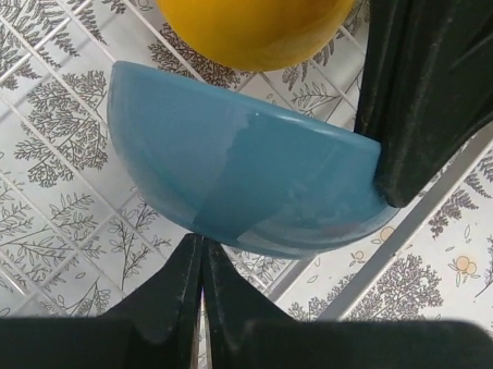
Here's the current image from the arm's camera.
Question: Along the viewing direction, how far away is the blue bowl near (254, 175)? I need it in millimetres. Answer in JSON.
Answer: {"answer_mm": 109}

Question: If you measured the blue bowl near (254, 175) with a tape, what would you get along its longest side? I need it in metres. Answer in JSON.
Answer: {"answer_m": 0.089}

